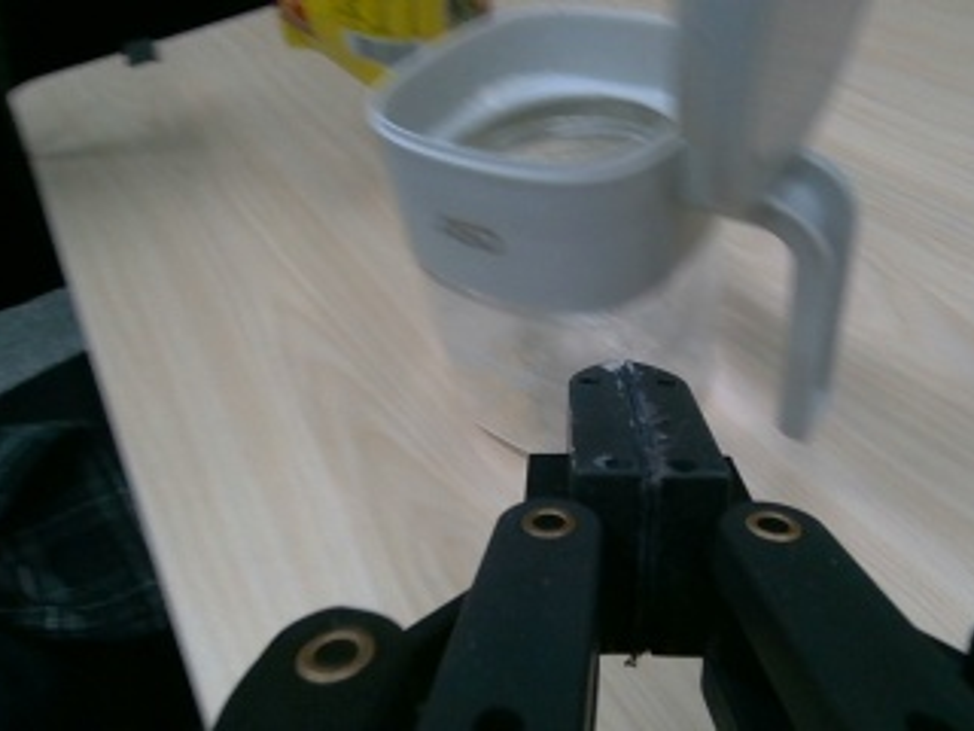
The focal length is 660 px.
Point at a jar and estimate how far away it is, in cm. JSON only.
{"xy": [552, 184], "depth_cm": 12.3}
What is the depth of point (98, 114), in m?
0.416
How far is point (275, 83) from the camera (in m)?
0.420
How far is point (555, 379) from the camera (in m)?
0.174
